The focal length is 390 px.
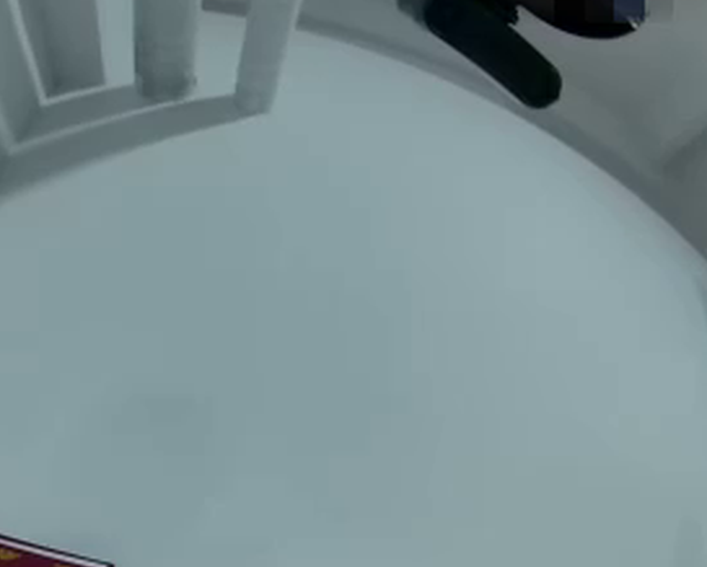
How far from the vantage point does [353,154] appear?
3.116ft

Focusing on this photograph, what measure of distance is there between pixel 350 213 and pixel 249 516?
610 mm

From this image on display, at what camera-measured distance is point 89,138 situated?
713mm

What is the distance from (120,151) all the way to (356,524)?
826 mm

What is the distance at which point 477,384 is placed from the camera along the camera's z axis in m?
0.763

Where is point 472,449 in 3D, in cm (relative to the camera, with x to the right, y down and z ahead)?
(22.8, 28.2, 68.9)

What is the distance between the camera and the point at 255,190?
0.782 metres

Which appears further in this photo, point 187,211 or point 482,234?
point 482,234

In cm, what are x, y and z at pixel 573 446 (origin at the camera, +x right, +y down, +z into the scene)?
(49.3, 31.0, 80.6)

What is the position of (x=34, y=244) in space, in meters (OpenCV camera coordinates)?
(-0.532, -0.107, 0.550)

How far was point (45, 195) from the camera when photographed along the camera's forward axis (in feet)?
1.993

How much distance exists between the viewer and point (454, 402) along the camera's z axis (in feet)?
2.359

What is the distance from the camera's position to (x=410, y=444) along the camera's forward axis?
64.1 cm

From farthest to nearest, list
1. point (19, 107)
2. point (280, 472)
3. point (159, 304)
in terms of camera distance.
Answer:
point (19, 107), point (159, 304), point (280, 472)

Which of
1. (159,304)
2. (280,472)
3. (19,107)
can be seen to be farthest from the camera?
(19,107)

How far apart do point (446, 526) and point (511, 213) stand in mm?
788

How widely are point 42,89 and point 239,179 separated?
0.526 m

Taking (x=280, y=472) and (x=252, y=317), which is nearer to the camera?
(x=280, y=472)

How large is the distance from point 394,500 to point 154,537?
1.260 ft

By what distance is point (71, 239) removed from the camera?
0.581 metres

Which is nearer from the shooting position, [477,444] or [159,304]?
[159,304]

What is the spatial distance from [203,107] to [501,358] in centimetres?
82.9

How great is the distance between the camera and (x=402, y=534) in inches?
21.97
